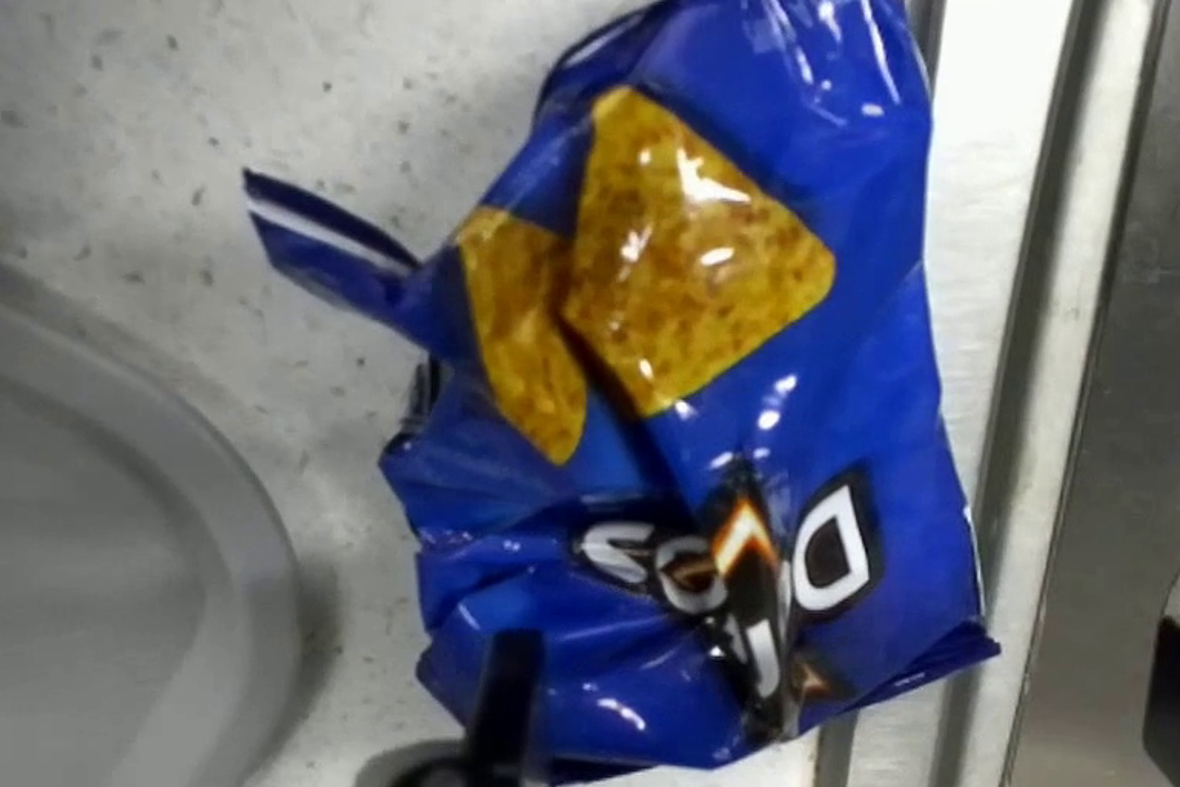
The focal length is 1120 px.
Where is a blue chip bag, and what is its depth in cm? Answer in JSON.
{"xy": [696, 440], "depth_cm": 15.4}
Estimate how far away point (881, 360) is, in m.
0.17
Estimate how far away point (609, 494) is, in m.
0.17
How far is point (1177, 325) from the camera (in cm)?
37.1
